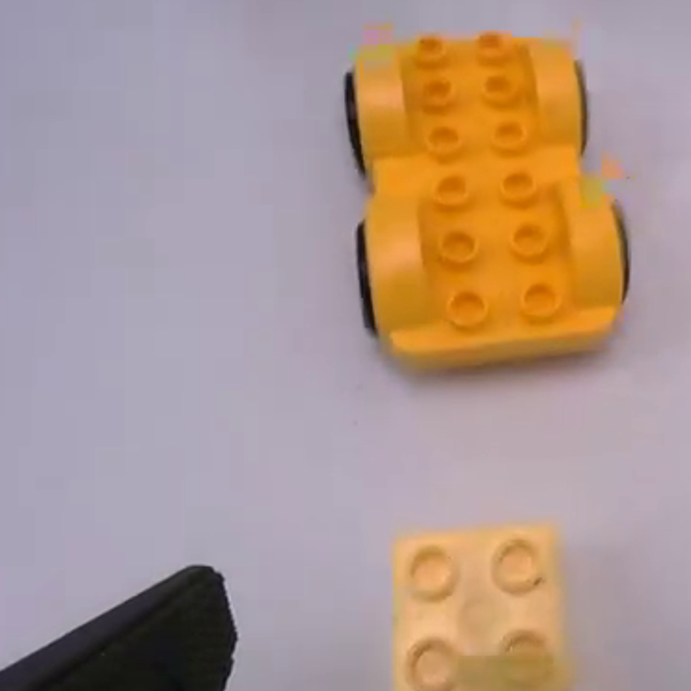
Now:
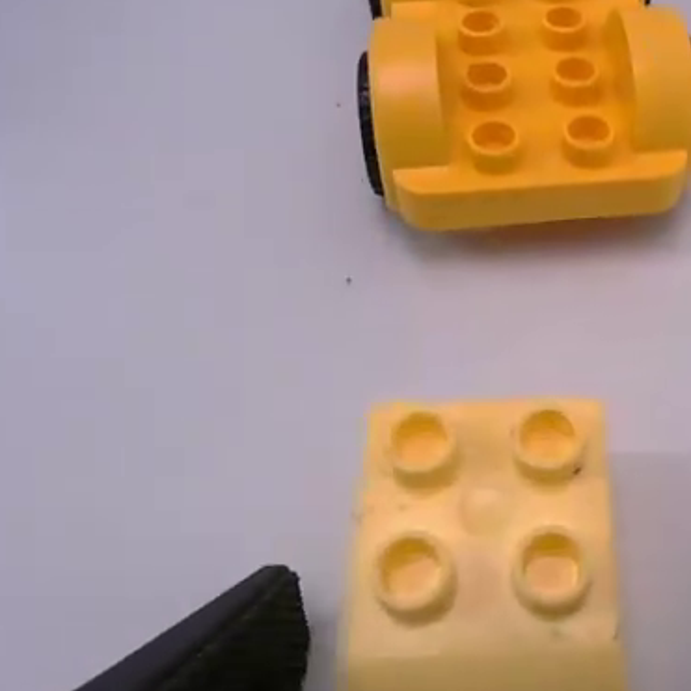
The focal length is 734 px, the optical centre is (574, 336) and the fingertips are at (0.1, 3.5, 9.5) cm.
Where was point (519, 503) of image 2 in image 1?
[500, 610]
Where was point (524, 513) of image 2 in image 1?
[503, 617]
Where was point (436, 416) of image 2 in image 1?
[439, 547]
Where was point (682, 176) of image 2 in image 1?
[612, 322]
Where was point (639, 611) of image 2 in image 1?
[591, 661]
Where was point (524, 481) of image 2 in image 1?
[502, 593]
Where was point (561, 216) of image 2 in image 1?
[520, 356]
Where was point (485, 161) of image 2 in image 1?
[461, 327]
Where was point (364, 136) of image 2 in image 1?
[362, 294]
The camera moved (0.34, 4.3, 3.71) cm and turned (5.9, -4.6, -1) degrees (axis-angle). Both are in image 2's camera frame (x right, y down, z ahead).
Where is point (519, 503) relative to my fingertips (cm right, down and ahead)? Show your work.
Match in image 1: (500, 610)
Lens distortion: small
Without the rotation = (500, 610) rotated by (-5.9, 4.6, 1) degrees = (552, 697)
Shift in y = 697 − 503 = 194 px
Pixels from centre = 697 − 336 = 361 px
Depth = (focal length × move down − pixels from centre × move ahead) / shift = (734 × 4.3 − 361 × 3.71) / 194 = (3156.2 − 1339.31) / 194 = 1816.89 / 194 = 9.4 cm
Right of the camera = (x − centre x) × depth / focal length = (519 − 574) × 9.4 / 734 = -0.7 cm
Down from the camera = (y − centre y) × depth / focal length = (503 − 336) × 9.4 / 734 = 2.1 cm
Offset = (right, down, depth) − fingertips = (-0.7, 2.1, 9.4) − (0.1, 3.5, 9.5) = (-0.8, -1.4, -0.1) cm
Between the fingers? maybe
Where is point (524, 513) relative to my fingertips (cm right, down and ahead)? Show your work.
Match in image 1: (503, 617)
Lens distortion: small
Without the rotation = (503, 617) rotated by (-5.9, 4.6, 1) degrees = (555, 705)
Shift in y = 705 − 513 = 192 px
Pixels from centre = 705 − 336 = 369 px
Depth = (focal length × move down − pixels from centre × move ahead) / shift = (734 × 4.3 − 369 × 3.71) / 192 = (3156.2 − 1368.99) / 192 = 1787.21 / 192 = 9.3 cm
Right of the camera = (x − centre x) × depth / focal length = (524 − 574) × 9.3 / 734 = -0.6 cm
Down from the camera = (y − centre y) × depth / focal length = (513 − 336) × 9.3 / 734 = 2.2 cm
Offset = (right, down, depth) − fingertips = (-0.6, 2.2, 9.3) − (0.1, 3.5, 9.5) = (-0.7, -1.3, -0.2) cm
Between the fingers? maybe
